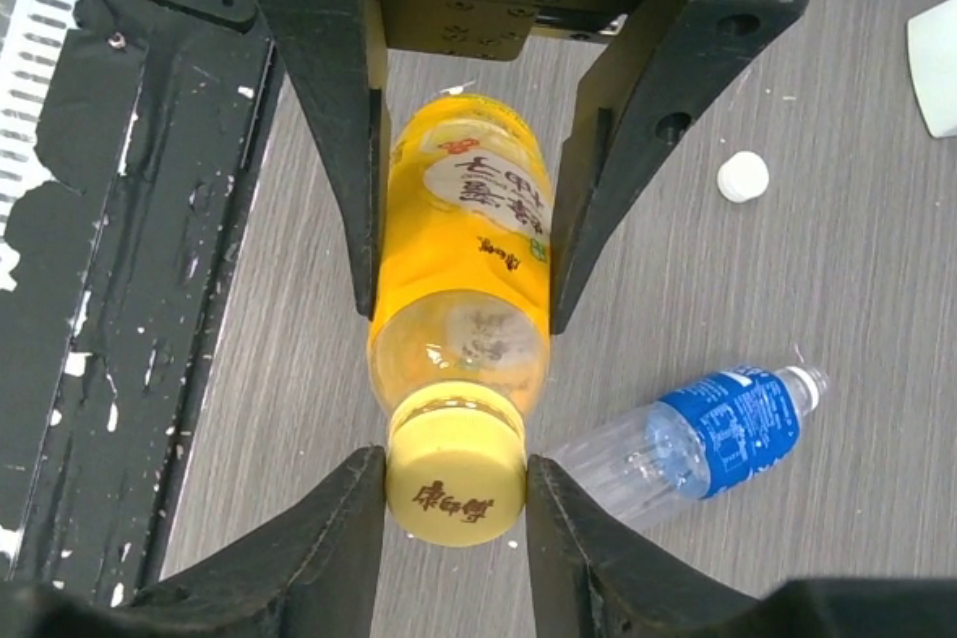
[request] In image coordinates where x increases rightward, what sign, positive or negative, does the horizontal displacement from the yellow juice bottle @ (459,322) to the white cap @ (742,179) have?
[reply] positive
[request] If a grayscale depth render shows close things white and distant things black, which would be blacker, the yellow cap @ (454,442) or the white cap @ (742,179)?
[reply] the white cap
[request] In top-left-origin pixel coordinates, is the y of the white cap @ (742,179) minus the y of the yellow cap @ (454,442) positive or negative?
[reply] negative
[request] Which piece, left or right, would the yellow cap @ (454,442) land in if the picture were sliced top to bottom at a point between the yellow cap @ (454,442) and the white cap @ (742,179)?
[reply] left
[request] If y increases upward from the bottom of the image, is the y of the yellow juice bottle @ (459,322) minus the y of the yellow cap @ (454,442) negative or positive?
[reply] positive
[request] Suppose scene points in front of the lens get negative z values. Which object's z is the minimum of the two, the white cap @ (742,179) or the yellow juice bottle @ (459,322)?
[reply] the white cap
